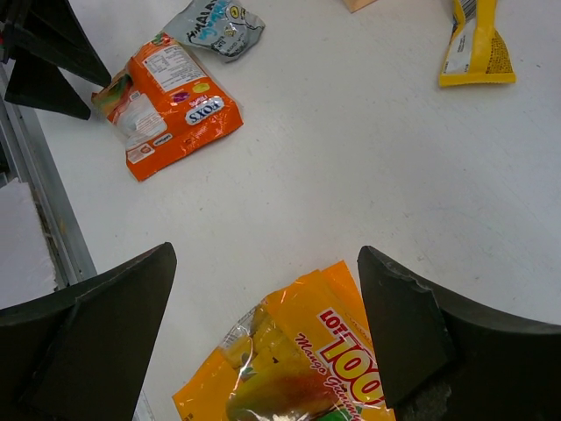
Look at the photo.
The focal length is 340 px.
I need the actual distance from the packet at [170, 110] to the yellow chip bag at [478, 59], not the on-screen one.

0.304 m

width of the packet at [170, 110]?

0.114 m

